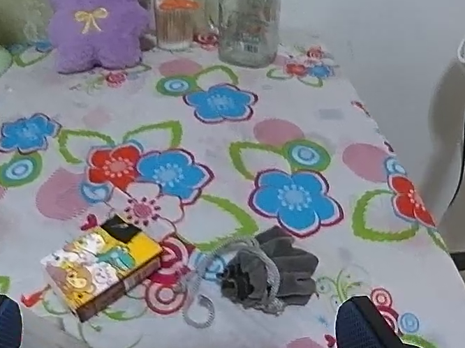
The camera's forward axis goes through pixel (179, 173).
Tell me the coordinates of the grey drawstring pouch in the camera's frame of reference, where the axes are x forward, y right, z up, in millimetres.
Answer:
(259, 57, -52)
